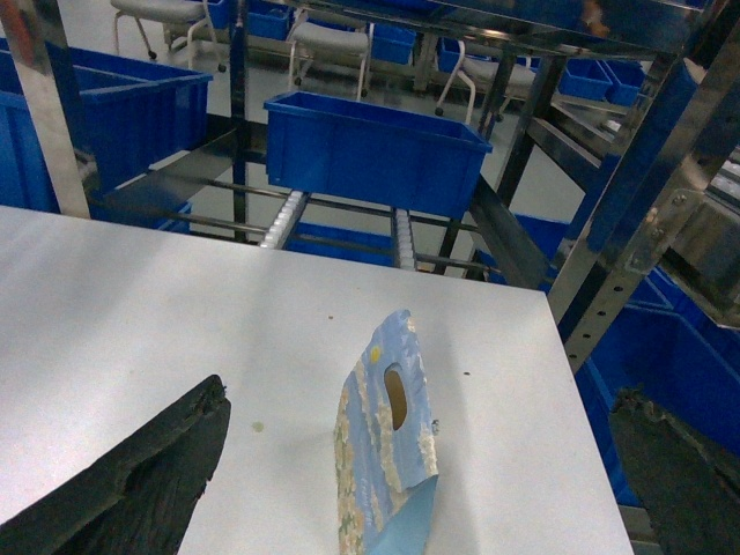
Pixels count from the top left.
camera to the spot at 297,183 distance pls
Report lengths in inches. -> 39.5 in.
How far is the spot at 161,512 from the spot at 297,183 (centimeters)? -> 97.4 cm.
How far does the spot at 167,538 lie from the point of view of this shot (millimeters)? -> 77 mm.
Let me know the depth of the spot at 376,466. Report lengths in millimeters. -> 287 mm.
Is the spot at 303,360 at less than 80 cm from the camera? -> Yes.
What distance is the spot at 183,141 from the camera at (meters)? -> 1.099 m.
